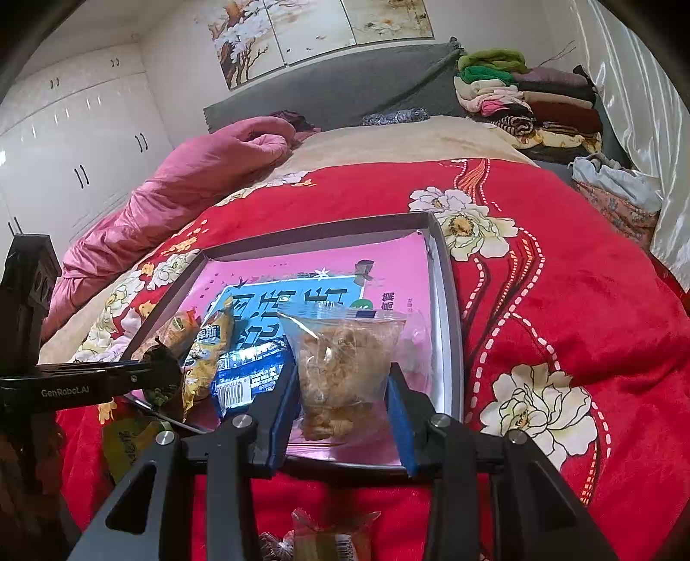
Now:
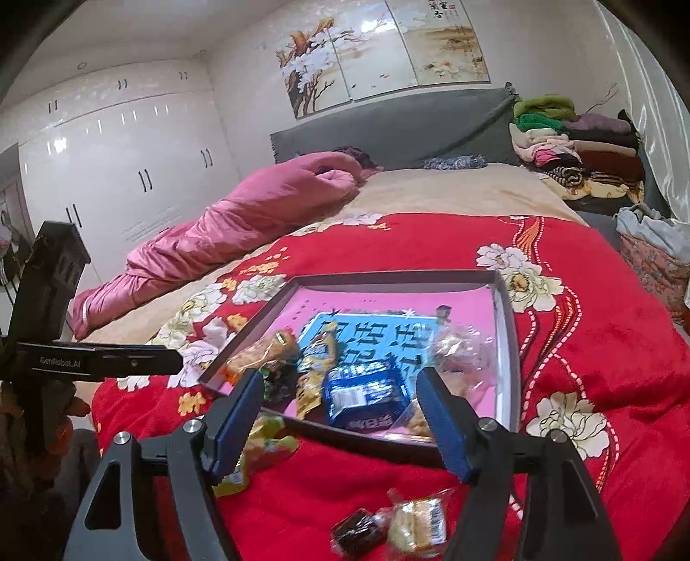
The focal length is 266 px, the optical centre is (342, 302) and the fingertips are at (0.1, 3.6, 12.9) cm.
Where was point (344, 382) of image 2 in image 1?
[231, 373]
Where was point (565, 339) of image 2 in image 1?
[525, 292]
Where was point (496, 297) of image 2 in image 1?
[430, 244]
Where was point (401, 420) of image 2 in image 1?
[296, 421]
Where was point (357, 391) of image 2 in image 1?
[243, 384]
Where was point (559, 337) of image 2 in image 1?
[518, 290]
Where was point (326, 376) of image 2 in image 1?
[215, 366]
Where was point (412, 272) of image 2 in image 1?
[328, 224]
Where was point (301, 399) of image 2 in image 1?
[183, 398]
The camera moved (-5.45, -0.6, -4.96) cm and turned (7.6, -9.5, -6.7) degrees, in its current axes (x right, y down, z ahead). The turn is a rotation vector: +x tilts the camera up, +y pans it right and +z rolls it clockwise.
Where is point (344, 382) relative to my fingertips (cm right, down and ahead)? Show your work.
Match in image 1: (231, 373)
Lens distortion: too large to triangulate
Depth ≈ 21.3 cm
Right of the camera ≈ 0.2 cm
Down from the camera ≈ 6.7 cm
From the fingertips = (right, down, depth) - fingertips = (0.2, 6.7, 21.3) - (0.1, 3.6, 12.9) = (0.1, 3.1, 8.4) cm
Would the fingertips close on that exact spot? no
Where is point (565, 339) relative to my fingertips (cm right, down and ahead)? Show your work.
Match in image 1: (525, 292)
Lens distortion: too large to triangulate
Depth ≈ 18.0 cm
Right of the camera ≈ 20.8 cm
Down from the camera ≈ 3.5 cm
From the fingertips = (right, down, depth) - fingertips = (20.8, 3.5, 18.0) - (0.1, 3.6, 12.9) = (20.7, -0.1, 5.1) cm
Would the fingertips close on that exact spot? no
